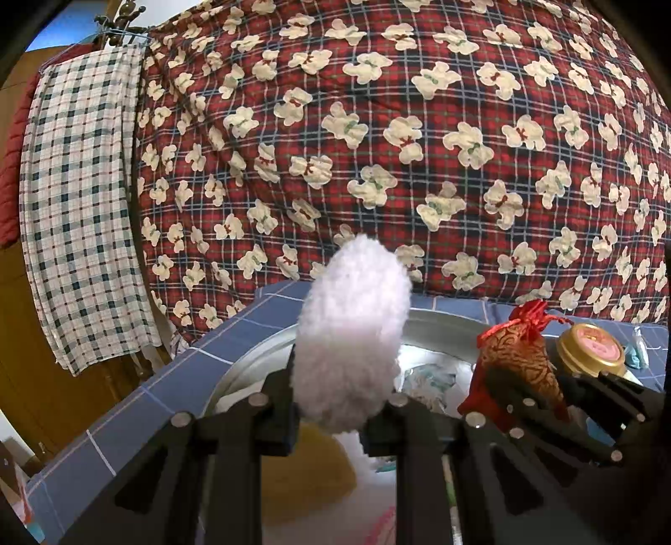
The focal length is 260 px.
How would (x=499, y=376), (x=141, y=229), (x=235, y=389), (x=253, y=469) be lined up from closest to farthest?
(x=253, y=469) < (x=499, y=376) < (x=235, y=389) < (x=141, y=229)

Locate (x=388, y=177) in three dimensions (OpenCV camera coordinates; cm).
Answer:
(9.2, -16.6, 35.5)

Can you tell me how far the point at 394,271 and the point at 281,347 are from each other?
162 millimetres

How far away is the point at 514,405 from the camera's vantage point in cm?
9.6

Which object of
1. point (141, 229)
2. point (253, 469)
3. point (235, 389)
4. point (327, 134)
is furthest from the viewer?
point (141, 229)

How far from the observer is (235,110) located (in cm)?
38.1

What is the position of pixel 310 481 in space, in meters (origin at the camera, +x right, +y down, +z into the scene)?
(-0.010, 0.113, 0.117)

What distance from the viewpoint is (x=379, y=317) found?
3.02 inches

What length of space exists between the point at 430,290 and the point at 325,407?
1.287 feet

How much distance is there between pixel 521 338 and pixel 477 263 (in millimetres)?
270

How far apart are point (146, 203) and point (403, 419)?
760mm

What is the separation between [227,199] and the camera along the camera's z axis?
20.28 inches

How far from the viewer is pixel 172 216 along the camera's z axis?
0.558 metres

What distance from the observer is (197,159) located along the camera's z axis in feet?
1.632

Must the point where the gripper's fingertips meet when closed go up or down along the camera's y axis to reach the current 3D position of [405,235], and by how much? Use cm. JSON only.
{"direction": "up", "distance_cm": 11.5}

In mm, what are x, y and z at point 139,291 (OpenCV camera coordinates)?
(-542, 12, 595)

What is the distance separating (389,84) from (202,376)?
46.7 centimetres

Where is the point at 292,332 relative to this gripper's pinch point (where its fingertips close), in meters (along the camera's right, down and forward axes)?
(-0.032, 0.007, 0.101)

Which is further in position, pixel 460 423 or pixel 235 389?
pixel 235 389

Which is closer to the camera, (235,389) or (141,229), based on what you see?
(235,389)

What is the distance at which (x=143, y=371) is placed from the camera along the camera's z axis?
2.720 ft

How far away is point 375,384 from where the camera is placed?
0.226 ft

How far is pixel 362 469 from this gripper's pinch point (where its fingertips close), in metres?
0.098

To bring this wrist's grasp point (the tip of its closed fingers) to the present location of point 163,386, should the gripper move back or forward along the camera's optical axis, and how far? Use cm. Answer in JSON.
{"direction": "forward", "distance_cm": 9.4}

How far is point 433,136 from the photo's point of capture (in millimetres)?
301

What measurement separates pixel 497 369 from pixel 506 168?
31.3 centimetres

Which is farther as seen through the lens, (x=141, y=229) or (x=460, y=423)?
(x=141, y=229)
